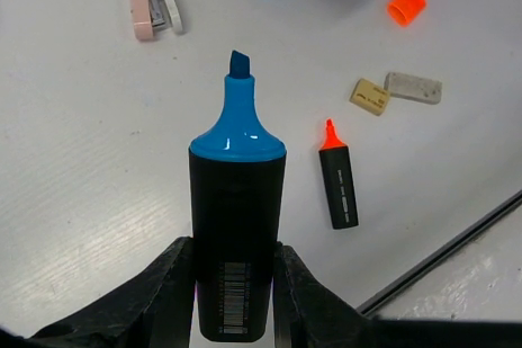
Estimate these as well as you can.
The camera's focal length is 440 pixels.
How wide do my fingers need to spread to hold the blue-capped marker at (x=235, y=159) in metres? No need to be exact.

0.03 metres

